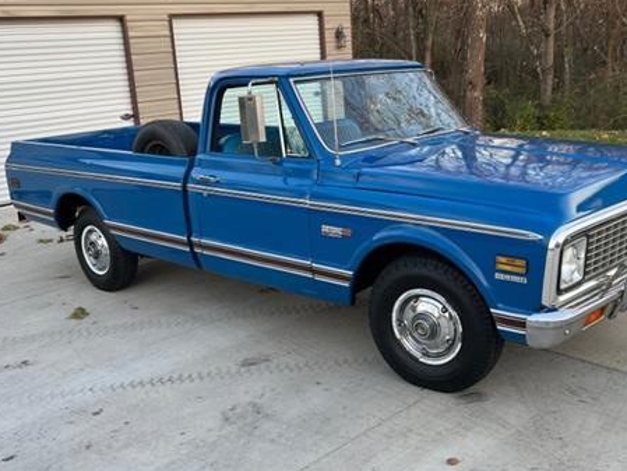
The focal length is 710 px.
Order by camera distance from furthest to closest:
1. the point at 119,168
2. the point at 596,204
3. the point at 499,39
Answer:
1. the point at 499,39
2. the point at 119,168
3. the point at 596,204

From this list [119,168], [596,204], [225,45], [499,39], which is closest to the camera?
[596,204]

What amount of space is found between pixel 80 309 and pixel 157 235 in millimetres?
937

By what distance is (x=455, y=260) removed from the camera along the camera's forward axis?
3.66 metres

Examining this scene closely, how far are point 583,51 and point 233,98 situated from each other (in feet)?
51.2

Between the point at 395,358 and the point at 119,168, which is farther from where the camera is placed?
the point at 119,168

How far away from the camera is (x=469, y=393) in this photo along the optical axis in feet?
13.2

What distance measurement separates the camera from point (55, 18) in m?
10.6

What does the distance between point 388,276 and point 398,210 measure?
1.36ft

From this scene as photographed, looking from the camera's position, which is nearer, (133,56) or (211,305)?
(211,305)

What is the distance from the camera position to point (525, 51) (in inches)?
774

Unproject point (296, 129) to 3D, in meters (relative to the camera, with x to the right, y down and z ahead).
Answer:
(-0.11, -0.67, 4.49)

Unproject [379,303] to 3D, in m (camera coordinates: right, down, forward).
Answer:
(0.38, 0.40, 4.11)

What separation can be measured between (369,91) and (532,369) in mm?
2087

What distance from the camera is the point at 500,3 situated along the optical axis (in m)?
20.4

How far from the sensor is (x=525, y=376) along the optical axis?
4176 millimetres

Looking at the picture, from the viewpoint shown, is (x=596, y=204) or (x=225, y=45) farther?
(x=225, y=45)

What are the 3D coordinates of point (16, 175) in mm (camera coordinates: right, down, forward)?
(-2861, -580, 6925)

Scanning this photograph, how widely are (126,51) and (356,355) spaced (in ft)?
27.4

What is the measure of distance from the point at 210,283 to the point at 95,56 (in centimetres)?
627

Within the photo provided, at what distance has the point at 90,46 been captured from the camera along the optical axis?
11.0 meters

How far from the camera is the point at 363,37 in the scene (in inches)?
861

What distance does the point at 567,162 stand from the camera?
4.06m
